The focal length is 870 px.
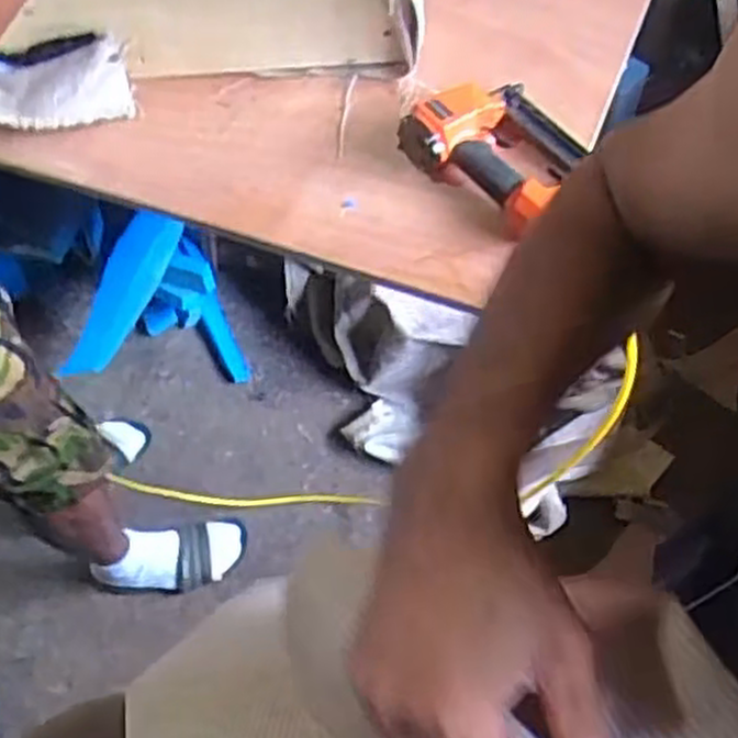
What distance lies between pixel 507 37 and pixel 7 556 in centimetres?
118.1

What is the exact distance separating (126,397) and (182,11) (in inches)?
34.28

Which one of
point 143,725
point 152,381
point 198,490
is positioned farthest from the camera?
point 152,381

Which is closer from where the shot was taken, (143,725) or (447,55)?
(143,725)

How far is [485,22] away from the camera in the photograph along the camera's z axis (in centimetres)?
111.1

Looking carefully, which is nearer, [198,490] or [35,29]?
[35,29]

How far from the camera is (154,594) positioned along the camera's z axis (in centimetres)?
146.9

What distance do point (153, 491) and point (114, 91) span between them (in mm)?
715

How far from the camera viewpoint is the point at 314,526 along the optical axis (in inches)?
60.19

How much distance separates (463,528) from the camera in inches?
13.35

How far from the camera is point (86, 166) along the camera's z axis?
997mm

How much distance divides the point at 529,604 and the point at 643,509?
123.6cm

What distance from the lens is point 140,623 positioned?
1.45 m

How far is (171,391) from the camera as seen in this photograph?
166.7 cm

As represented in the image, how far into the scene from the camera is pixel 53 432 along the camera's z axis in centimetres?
106.4

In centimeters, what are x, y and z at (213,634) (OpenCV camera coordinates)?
(-13.8, 23.7, 77.7)

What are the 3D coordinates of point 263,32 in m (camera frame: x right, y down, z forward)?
(-0.124, -0.394, 1.025)

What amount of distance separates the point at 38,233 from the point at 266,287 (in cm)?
46.2

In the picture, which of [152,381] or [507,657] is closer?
[507,657]

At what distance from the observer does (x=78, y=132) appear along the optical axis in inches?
39.93

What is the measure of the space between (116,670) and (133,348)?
2.030 feet

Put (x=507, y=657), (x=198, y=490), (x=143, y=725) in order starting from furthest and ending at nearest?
1. (x=198, y=490)
2. (x=143, y=725)
3. (x=507, y=657)

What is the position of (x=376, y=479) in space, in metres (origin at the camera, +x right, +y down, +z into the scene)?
(0.013, 0.199, 1.563)
